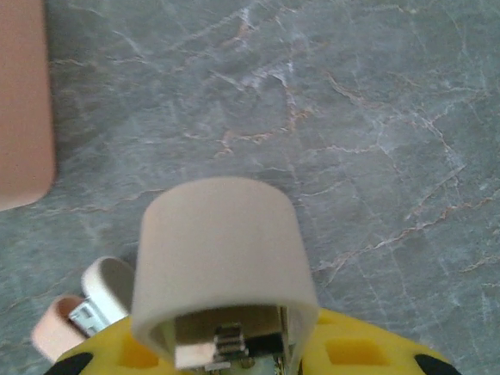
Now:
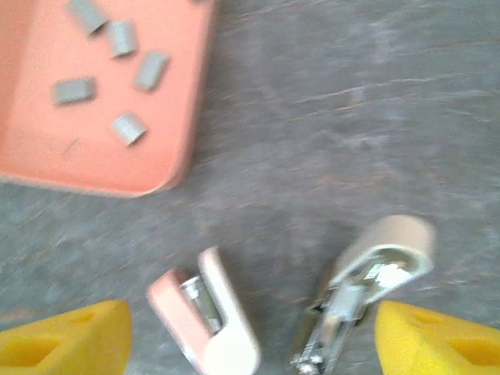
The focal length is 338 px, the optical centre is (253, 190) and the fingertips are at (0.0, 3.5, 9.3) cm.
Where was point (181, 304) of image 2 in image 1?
[72, 339]
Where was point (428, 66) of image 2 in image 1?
out of view
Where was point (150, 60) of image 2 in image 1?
out of view
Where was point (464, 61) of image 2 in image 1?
out of view
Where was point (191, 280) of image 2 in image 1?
[80, 307]
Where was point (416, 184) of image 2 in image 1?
[345, 115]
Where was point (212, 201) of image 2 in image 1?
[98, 200]
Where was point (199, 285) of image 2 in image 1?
[91, 310]
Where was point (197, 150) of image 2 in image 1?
[63, 142]
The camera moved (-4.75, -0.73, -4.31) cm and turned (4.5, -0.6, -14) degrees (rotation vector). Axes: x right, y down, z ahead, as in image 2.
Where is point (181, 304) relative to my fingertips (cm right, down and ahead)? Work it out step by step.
Match in image 1: (72, 339)
Lens distortion: small
With the camera's turn undone = (72, 339) rotated by (-4.5, 0.6, 14) degrees = (36, 321)
Shift in x = 36 - 181 = -145 px
Pixels from centre = 36 - 253 = -217 px
Depth = (focal length * move right - pixels from centre * move ahead) / shift = (338 * (-4.75) - (-217) * (-4.31)) / (-145) = (-1605.5 - 935.27) / (-145) = -2540.77 / (-145) = 17.5 cm
Right of the camera = (x - centre x) * depth / focal length = (181 - 253) * 17.5 / 338 = -3.7 cm
Down from the camera = (y - centre y) * depth / focal length = (304 - 190) * 17.5 / 338 = 5.9 cm
Offset = (right, down, depth) - fingertips = (-3.7, 5.9, 17.5) - (0.0, 3.5, 9.3) = (-3.7, 2.4, 8.2) cm
Between the fingers? no
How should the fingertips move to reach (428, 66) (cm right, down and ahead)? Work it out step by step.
Match in image 1: out of view, so can't triangulate
Depth by eye: about 20.3 cm
Right of the camera: about 10.7 cm
Down from the camera: about -7.6 cm
Offset = (right, down, depth) - fingertips = (10.7, -7.6, 20.3) - (0.0, 3.5, 9.3) = (10.7, -11.1, 11.0) cm
Between the fingers? no
